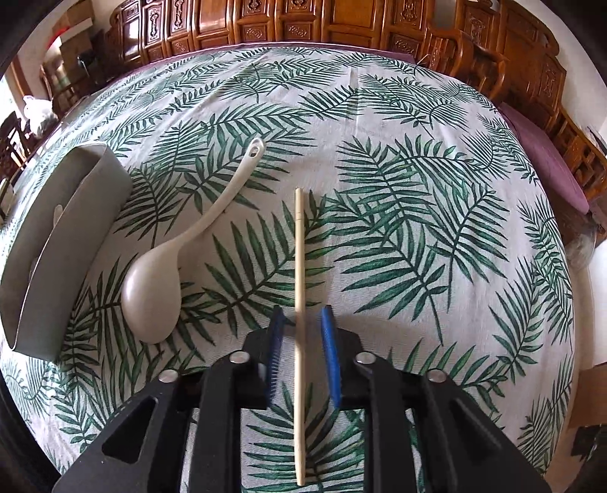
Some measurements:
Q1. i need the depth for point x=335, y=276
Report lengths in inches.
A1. 5.5 in

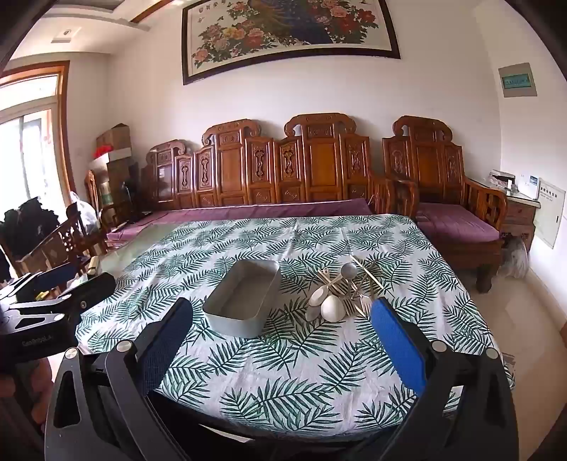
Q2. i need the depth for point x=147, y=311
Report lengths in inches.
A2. 18.4 in

